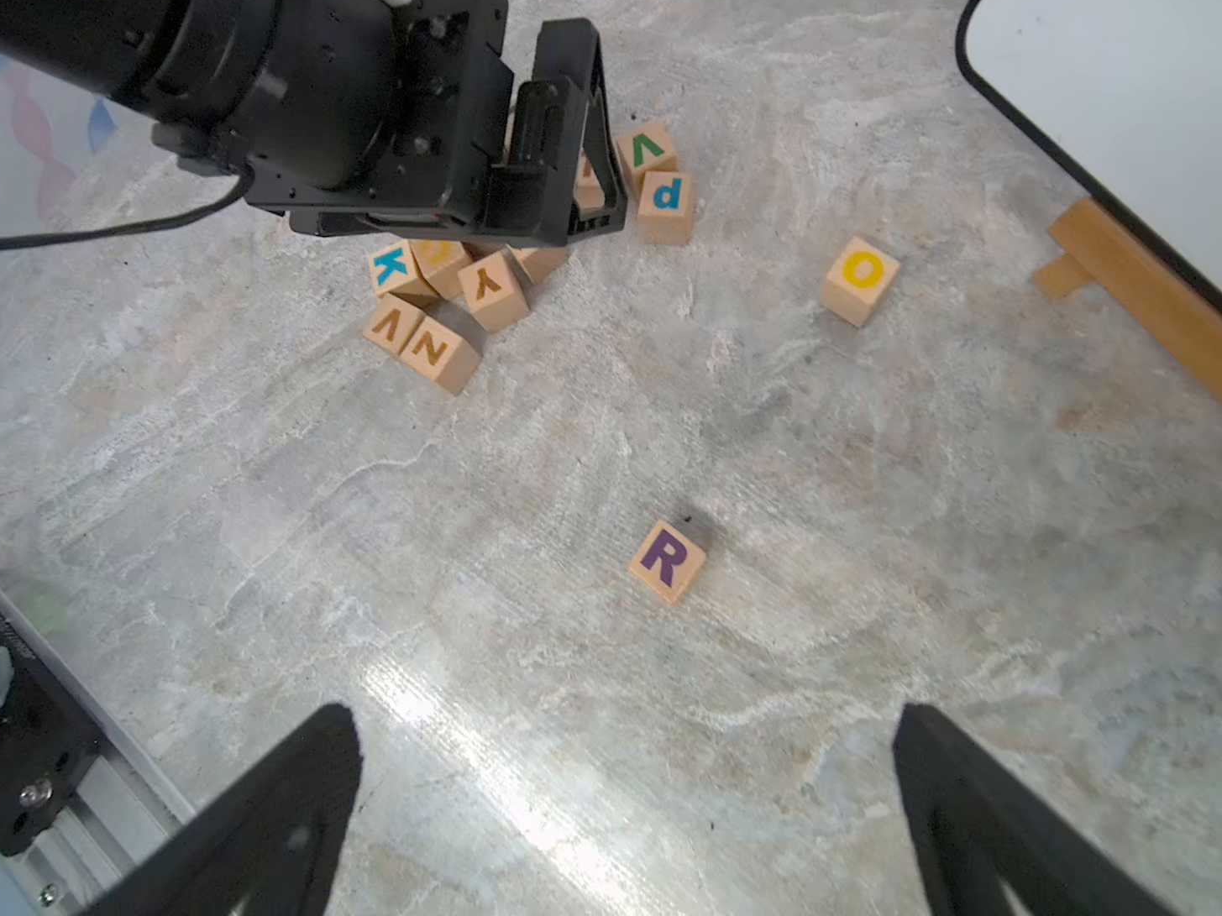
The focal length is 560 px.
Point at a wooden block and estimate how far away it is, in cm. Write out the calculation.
Pixel: (668, 561)
Edge pixels: (643, 544), (692, 581)
Size in pixels = sqrt((692 - 643)**2 + (581 - 544)**2) = 61 px
Real size ~ 2.9 cm
Depth = focal length * real size / size in pixels = 560 * 2.9 / 61 = 26.6 cm
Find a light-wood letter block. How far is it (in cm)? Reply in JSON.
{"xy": [439, 354], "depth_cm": 33.6}
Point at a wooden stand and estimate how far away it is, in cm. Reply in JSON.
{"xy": [1151, 288], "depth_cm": 25.3}
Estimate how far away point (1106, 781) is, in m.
0.254
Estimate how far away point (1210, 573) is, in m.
0.269
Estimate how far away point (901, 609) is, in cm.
28.6
